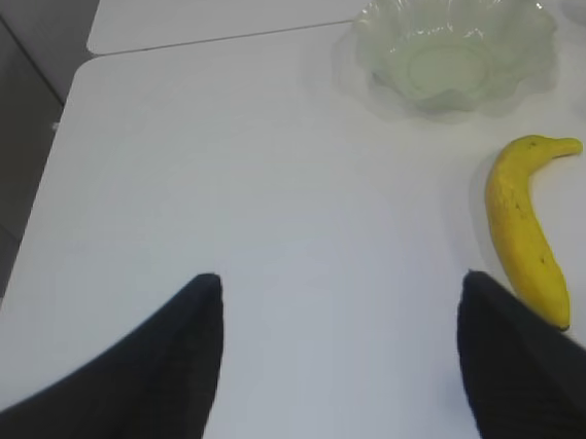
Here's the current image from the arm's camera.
- How far forward of the tool tip is the banana, along the tool axis in centimeters? Tell me briefly.
- 23.2 centimeters.
- left or right of the jaws: the banana
Tell me briefly.
- It's right for the banana.
